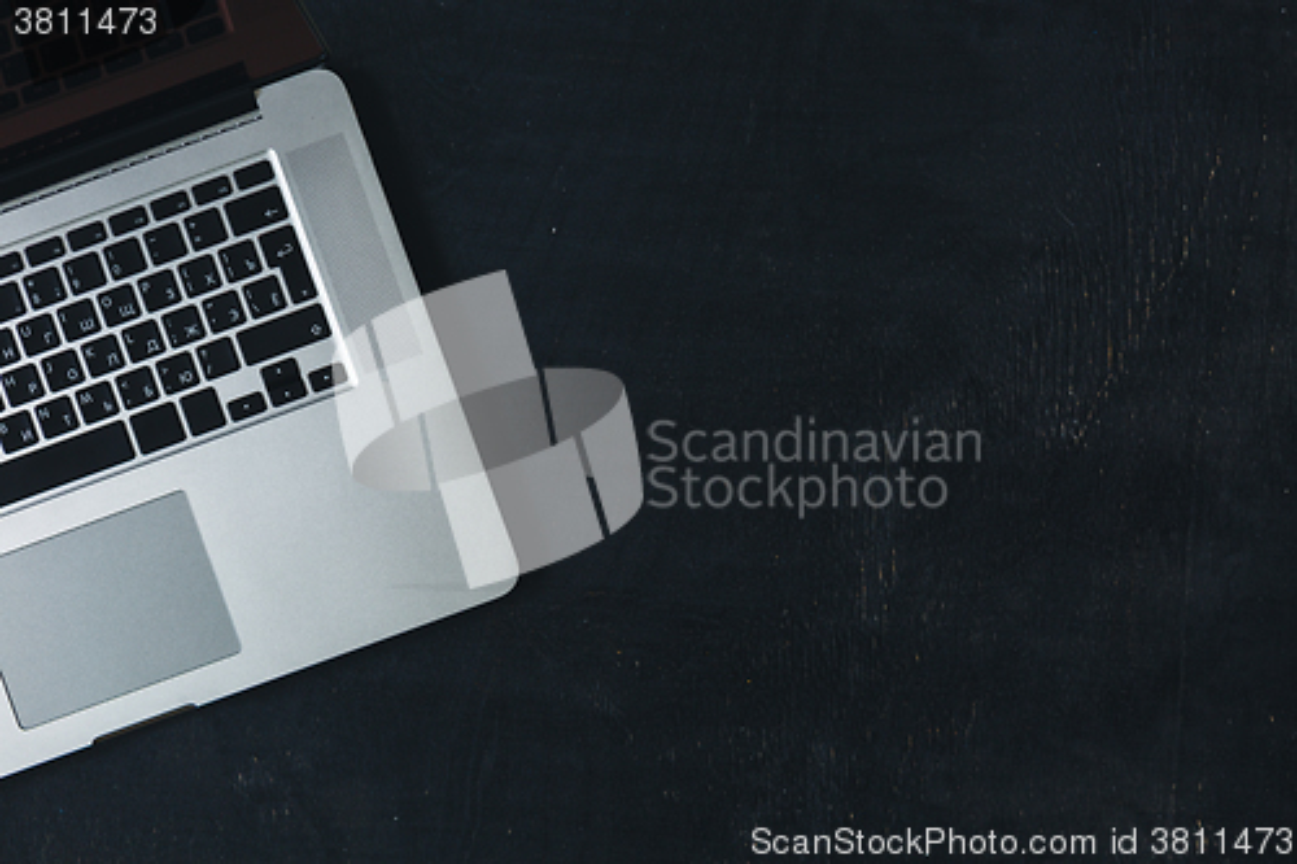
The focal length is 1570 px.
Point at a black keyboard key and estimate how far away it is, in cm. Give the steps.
Position in the image: (284, 336)
Endpoints: (242, 348), (328, 320)
Size in pixels = √((328 − 242)² + (348 − 320)²) = 90 px
Physical size ≈ 4.1 cm
Depth = focal length × physical size ÷ size in pixels = 1570 × 4.1 ÷ 90 = 71.5 cm
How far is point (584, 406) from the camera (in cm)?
74.8
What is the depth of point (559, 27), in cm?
75.4
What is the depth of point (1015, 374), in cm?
74.8
